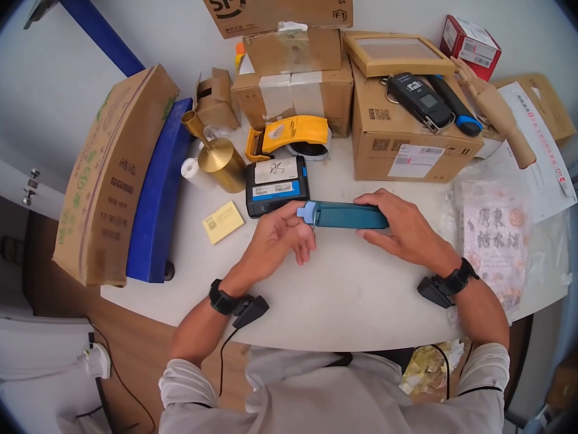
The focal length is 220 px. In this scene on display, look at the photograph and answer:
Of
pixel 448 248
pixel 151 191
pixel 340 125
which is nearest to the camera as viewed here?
pixel 448 248

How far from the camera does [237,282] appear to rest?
1.013 ft

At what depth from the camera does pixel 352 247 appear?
37.2 centimetres

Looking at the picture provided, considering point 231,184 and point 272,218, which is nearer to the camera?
point 272,218

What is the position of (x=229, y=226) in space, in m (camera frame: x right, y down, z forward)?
(-0.113, 0.019, 0.412)

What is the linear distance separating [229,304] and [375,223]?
249mm

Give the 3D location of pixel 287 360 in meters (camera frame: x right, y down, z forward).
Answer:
(-0.004, 0.329, 0.436)

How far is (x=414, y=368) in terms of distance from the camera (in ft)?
2.325

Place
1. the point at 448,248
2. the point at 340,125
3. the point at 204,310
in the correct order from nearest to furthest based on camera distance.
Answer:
the point at 448,248 < the point at 204,310 < the point at 340,125

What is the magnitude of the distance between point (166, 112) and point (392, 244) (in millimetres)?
514

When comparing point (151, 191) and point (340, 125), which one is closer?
point (151, 191)

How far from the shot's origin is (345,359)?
38.9cm

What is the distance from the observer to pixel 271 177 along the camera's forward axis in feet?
1.234

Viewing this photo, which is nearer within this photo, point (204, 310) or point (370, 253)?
point (204, 310)

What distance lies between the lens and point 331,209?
0.977 feet

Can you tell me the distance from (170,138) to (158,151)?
0.119ft

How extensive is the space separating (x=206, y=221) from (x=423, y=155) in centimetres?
40.7

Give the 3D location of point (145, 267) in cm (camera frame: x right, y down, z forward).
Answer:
(-25.2, 8.8, 32.3)

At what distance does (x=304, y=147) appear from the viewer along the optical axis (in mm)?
408

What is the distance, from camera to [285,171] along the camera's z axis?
1.233 ft

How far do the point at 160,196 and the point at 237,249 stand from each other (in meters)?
0.176

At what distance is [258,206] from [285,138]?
0.126m

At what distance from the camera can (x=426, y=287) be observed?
0.991 feet
